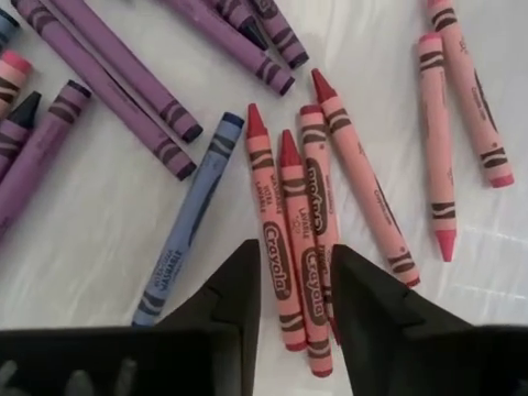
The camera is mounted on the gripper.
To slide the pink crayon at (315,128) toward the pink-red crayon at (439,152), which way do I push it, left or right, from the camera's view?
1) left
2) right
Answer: 2
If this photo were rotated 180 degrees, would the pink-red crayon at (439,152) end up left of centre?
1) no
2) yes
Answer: 2
